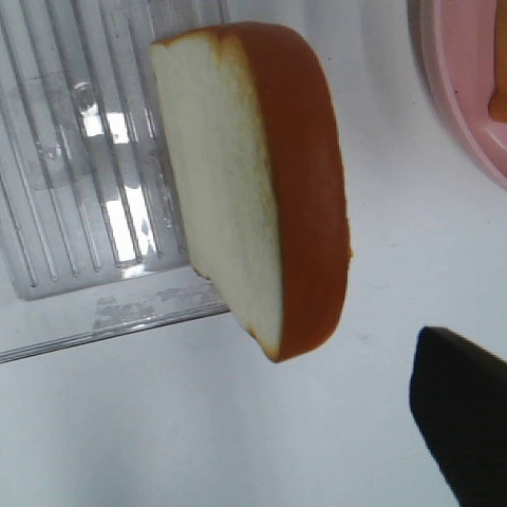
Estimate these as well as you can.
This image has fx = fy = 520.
fingertips to the plate seen at (x=456, y=29) along approach axis (cm)	15.6
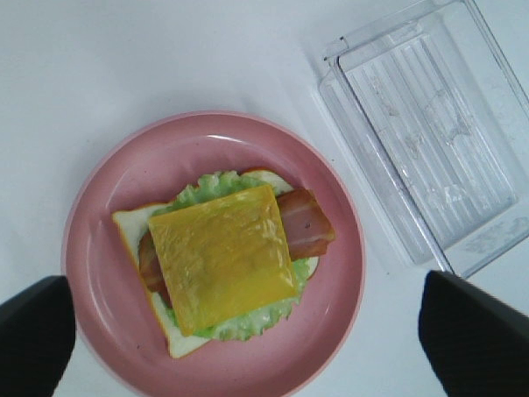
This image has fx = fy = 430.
fingertips to the plate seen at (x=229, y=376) along approach axis (cm)	13.9
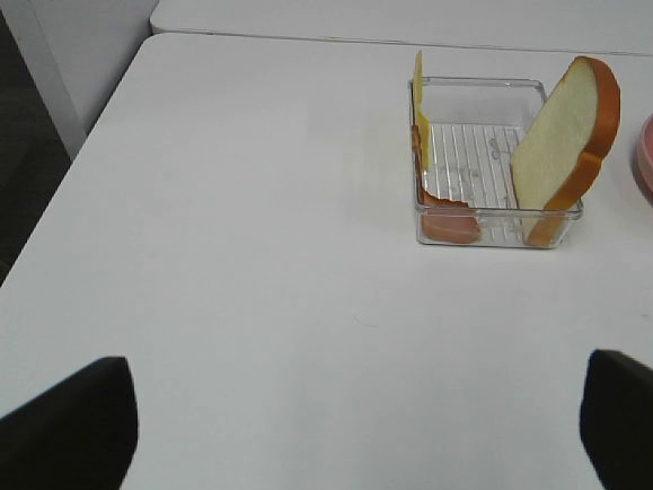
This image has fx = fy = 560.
fingertips to the crust seen at (x=584, y=172) along approach axis (cm)	30.1
